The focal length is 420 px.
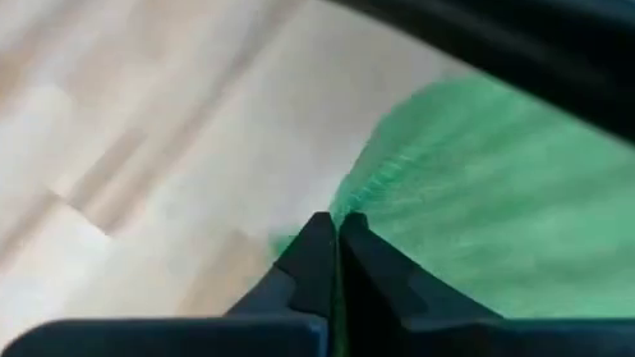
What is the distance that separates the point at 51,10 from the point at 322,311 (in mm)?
234

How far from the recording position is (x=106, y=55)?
19.9cm

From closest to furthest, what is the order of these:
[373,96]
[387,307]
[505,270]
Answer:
1. [387,307]
2. [505,270]
3. [373,96]

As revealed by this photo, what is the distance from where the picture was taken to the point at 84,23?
20.6cm

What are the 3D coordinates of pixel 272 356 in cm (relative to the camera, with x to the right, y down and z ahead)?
(-0.4, 1.5, 3.6)

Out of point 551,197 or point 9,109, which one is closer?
point 551,197

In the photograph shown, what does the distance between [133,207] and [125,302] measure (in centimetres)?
3.9

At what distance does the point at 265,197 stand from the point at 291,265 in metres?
0.099

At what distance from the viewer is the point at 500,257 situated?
0.159 metres

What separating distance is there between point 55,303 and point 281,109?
12.3 centimetres

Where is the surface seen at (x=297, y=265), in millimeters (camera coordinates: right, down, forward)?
(-4, 16, 76)

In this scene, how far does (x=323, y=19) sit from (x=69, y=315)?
6.74 inches

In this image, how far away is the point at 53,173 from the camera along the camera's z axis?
180 mm

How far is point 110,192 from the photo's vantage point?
0.577ft

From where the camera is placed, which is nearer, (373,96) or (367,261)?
(367,261)

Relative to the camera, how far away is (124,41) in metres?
0.201

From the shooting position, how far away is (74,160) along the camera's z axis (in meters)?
0.181

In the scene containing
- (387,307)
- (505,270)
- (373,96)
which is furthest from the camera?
(373,96)

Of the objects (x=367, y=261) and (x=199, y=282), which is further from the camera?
(x=199, y=282)

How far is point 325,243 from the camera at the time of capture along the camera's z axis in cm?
8.7

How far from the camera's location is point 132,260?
16.6 cm

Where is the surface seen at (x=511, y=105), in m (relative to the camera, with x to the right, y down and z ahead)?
(0.082, -0.031, 0.177)

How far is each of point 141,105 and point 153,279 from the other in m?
0.081
